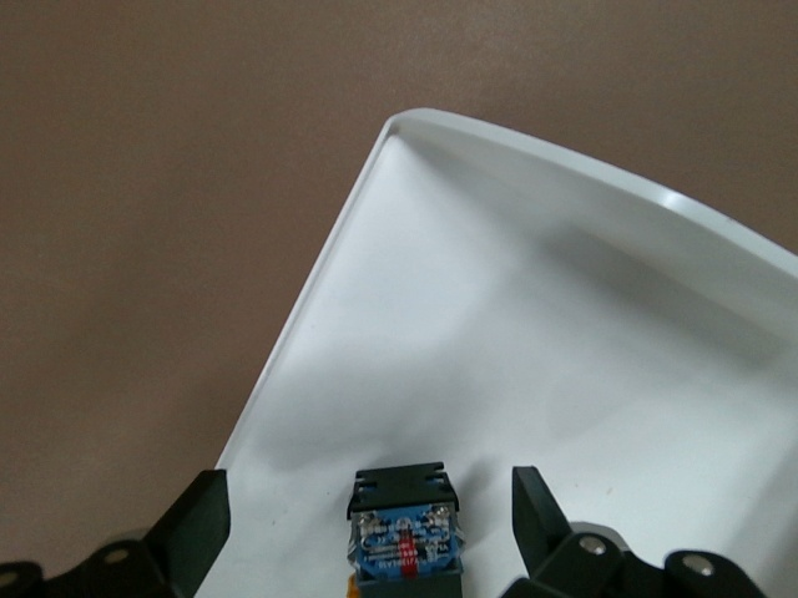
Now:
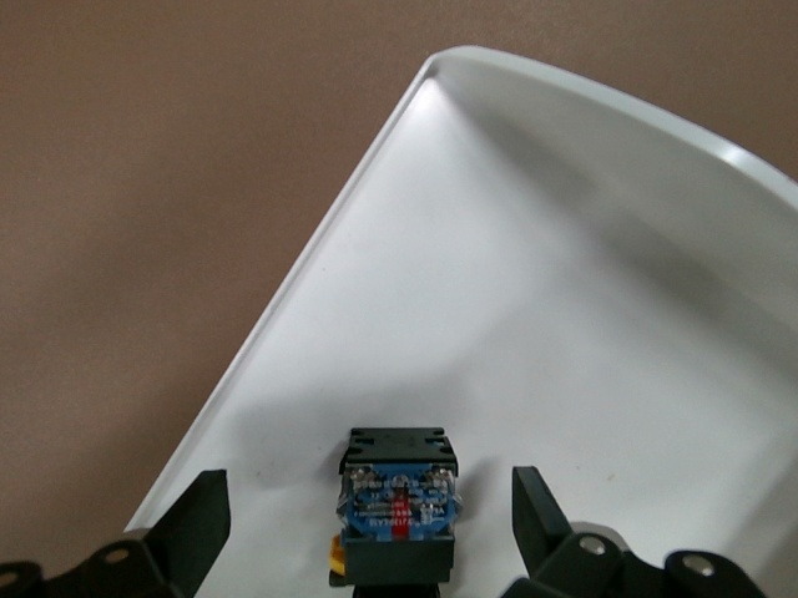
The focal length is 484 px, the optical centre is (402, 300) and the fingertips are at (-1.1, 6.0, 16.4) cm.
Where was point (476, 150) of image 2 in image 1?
[440, 193]
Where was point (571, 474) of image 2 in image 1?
[570, 491]
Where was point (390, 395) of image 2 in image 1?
[389, 436]
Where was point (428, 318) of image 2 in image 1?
[415, 359]
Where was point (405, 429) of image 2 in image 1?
[407, 467]
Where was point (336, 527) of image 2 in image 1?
[348, 572]
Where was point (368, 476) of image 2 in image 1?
[373, 523]
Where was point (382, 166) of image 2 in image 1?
[357, 220]
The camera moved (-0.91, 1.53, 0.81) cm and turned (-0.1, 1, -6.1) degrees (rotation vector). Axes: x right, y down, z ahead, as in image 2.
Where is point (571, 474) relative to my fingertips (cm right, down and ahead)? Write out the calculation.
Match in image 1: (570, 491)
Lens distortion: small
Without the rotation = (570, 491) rotated by (0.1, -1, 6.1) degrees = (539, 505)
Shift in x = 539 - 571 = -32 px
Pixels from centre = 539 - 402 = 137 px
Depth = (focal length × move right - pixels from centre × move ahead) / shift = (484 × (-0.91) - 137 × 0.81) / (-32) = (-440.44 - 110.97) / (-32) = -551.41 / (-32) = 17.2 cm
Right of the camera = (x - centre x) × depth / focal length = (571 - 402) × 17.2 / 484 = 6.0 cm
Down from the camera = (y - centre y) × depth / focal length = (474 - 300) × 17.2 / 484 = 6.2 cm
From the fingertips = (right, down, depth) - fingertips = (6.0, 6.2, 17.2) - (-1.1, 6.0, 16.4) = (7.1, 0.2, 0.8) cm
Between the fingers? no
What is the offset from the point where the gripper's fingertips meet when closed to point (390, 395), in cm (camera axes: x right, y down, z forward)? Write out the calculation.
Match in image 1: (389, 436)
Lens distortion: small
Without the rotation = (389, 436) rotated by (0.1, -1, 6.1) degrees = (366, 433)
Shift in y = 433 - 395 = 38 px
Pixels from centre = 433 - 300 = 133 px
Depth = (focal length × move down - pixels from centre × move ahead) / shift = (484 × 1.53 - 133 × 0.81) / 38 = (740.52 - 107.73) / 38 = 632.79 / 38 = 16.7 cm
Right of the camera = (x - centre x) × depth / focal length = (390 - 402) × 16.7 / 484 = -0.4 cm
Down from the camera = (y - centre y) × depth / focal length = (395 - 300) × 16.7 / 484 = 3.3 cm
From the fingertips = (right, down, depth) - fingertips = (-0.4, 3.3, 16.7) - (-1.1, 6.0, 16.4) = (0.7, -2.7, 0.3) cm
Between the fingers? no
